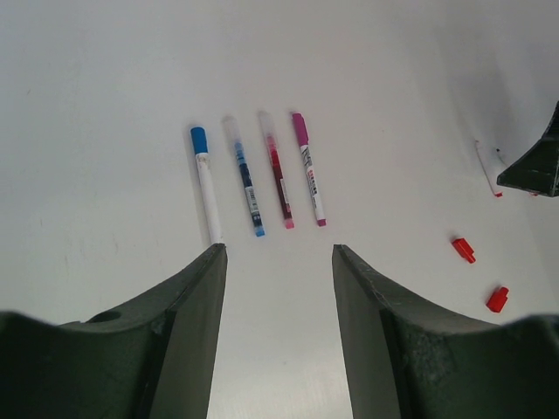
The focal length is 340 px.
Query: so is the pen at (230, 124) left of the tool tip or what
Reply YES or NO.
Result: YES
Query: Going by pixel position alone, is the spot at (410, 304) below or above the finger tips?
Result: below
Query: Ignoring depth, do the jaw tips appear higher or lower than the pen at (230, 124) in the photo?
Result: lower
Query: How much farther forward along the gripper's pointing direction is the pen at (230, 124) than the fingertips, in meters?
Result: 0.256
